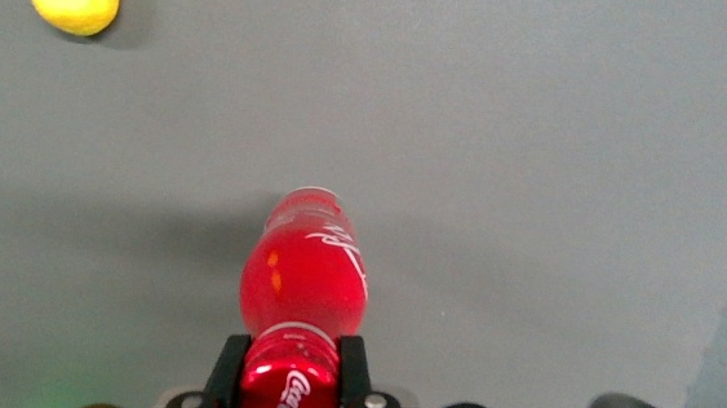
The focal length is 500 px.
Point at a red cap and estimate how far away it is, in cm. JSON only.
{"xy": [289, 385], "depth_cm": 12.0}
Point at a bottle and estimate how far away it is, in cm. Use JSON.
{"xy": [304, 292], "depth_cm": 16.5}
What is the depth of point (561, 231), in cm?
39.7
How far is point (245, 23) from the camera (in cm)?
34.7
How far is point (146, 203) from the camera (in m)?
0.379
